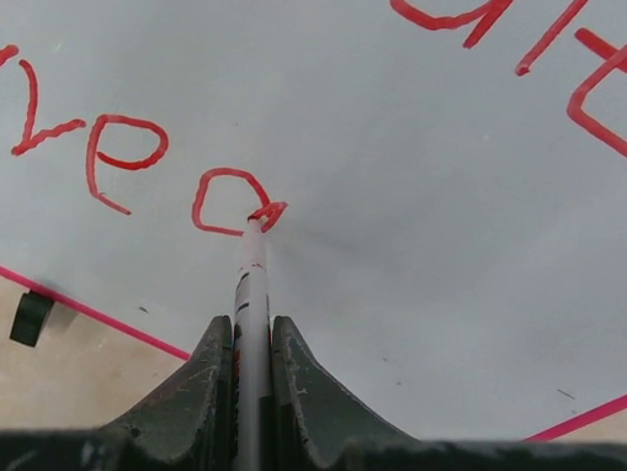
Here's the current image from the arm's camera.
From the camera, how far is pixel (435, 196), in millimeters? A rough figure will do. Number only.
167

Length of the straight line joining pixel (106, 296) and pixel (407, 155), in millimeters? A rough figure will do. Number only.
157

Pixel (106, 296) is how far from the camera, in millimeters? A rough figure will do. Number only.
241

